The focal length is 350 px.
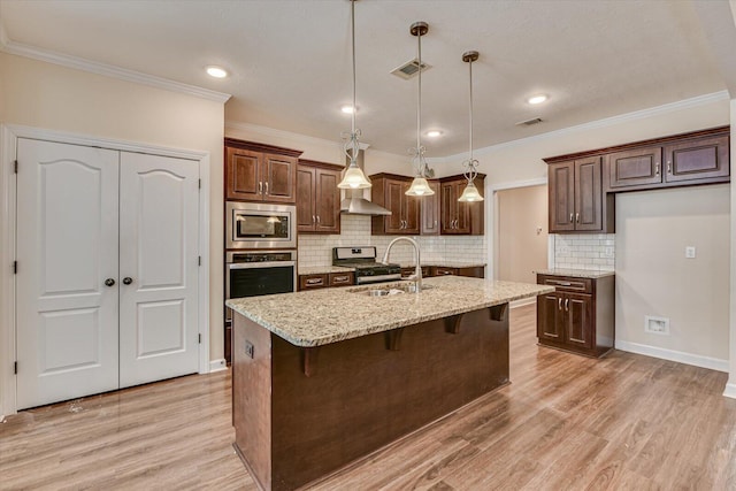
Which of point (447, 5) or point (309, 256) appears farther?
point (309, 256)

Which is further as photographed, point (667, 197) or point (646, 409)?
point (667, 197)

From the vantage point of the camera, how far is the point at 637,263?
3.99m

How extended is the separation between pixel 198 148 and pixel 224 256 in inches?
42.0

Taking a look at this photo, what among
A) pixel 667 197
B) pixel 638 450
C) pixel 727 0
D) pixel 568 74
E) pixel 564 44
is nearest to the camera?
pixel 727 0

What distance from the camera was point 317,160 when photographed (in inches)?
198

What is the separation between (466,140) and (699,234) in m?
2.87

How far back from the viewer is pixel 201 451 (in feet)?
7.13

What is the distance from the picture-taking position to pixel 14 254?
103 inches

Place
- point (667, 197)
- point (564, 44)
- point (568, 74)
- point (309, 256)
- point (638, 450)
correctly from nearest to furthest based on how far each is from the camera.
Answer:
1. point (638, 450)
2. point (564, 44)
3. point (568, 74)
4. point (667, 197)
5. point (309, 256)

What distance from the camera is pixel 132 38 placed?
8.24 ft

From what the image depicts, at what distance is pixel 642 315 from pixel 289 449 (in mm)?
4116

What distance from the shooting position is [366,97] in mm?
3555

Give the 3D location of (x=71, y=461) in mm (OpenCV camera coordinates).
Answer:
(-1738, 1269, 2070)

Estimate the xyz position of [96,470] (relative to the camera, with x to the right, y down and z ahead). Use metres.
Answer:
(-1.53, 1.27, 1.99)

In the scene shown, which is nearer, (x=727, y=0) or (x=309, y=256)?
(x=727, y=0)

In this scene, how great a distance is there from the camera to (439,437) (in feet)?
7.62

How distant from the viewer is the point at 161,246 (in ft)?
10.5

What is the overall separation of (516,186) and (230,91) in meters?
3.97

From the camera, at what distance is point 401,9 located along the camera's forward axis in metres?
2.19

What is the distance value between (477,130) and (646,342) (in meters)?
3.15

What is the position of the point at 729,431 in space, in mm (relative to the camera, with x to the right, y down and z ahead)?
(2423, 1248, 2363)

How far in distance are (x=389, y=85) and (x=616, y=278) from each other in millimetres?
3436
